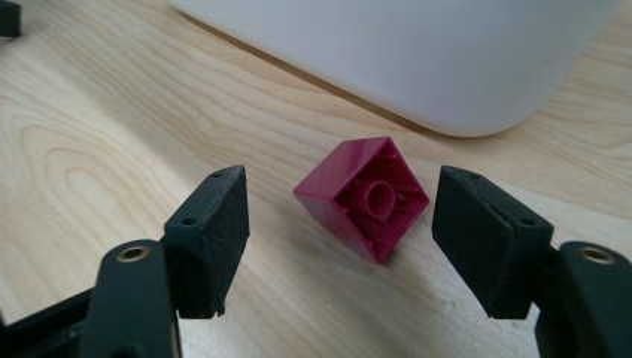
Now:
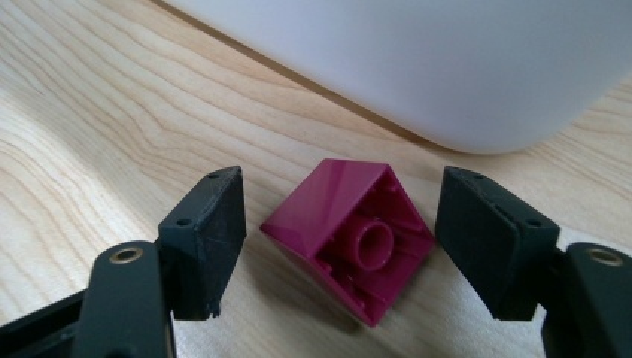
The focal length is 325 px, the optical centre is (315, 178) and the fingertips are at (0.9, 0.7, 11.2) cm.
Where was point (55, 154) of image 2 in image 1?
[132, 145]
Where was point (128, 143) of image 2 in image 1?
[187, 136]
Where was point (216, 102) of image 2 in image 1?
[256, 104]
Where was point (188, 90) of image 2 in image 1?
[233, 95]
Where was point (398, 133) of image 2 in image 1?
[403, 124]
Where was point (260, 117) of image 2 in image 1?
[291, 114]
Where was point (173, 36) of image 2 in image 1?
[220, 54]
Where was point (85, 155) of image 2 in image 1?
[155, 146]
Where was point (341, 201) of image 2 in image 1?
[353, 165]
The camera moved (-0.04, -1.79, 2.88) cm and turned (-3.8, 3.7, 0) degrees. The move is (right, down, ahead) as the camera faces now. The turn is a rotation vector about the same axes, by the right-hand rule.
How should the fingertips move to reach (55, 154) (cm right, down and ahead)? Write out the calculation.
Same point in image 1: (132, 145)
Lens distortion: small
Without the rotation = (132, 145) rotated by (3.8, -3.7, 0) degrees = (101, 121)
Disparity in x = 101 − 55 = 46 px
Pixels from centre = 101 − 315 = -214 px
Depth = (focal length × move right − pixels from centre × move ahead) / disparity = (325 × (-0.04) − (-214) × 2.88) / 46 = (-13 − (-616.32)) / 46 = 603.32 / 46 = 13.1 cm
Right of the camera = (x − centre x) × depth / focal length = (55 − 315) × 13.1 / 325 = -10.5 cm
Down from the camera = (y − centre y) × depth / focal length = (154 − 178) × 13.1 / 325 = -1.0 cm
Offset = (right, down, depth) − fingertips = (-10.5, -1.0, 13.1) − (0.9, 0.7, 11.2) = (-11.4, -1.7, 1.9) cm
Is that point where the fingertips would close? no
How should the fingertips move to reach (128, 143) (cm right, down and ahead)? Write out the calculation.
Same point in image 1: (187, 136)
Lens distortion: small
Without the rotation = (187, 136) rotated by (3.8, -3.7, 0) degrees = (160, 112)
Disparity in x = 160 − 128 = 32 px
Pixels from centre = 160 − 315 = -155 px
Depth = (focal length × move right − pixels from centre × move ahead) / disparity = (325 × (-0.04) − (-155) × 2.88) / 32 = (-13 − (-446.4)) / 32 = 433.4 / 32 = 13.5 cm
Right of the camera = (x − centre x) × depth / focal length = (128 − 315) × 13.5 / 325 = -7.8 cm
Down from the camera = (y − centre y) × depth / focal length = (143 − 178) × 13.5 / 325 = -1.5 cm
Offset = (right, down, depth) − fingertips = (-7.8, -1.5, 13.5) − (0.9, 0.7, 11.2) = (-8.7, -2.2, 2.3) cm
Is that point where the fingertips would close? no
